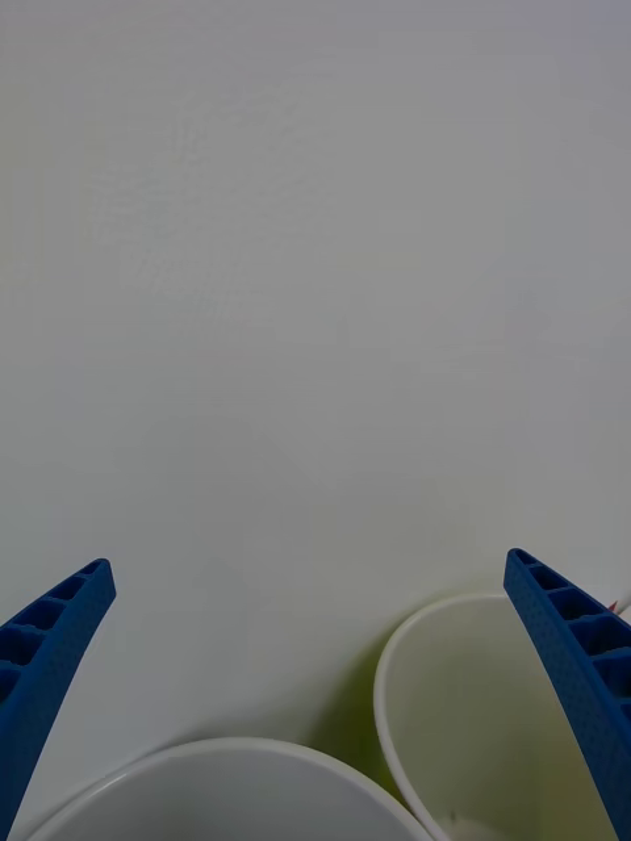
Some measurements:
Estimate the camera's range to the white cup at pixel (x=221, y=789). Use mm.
Around 260 millimeters.
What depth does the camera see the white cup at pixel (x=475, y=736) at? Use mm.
It's 387 millimeters away.
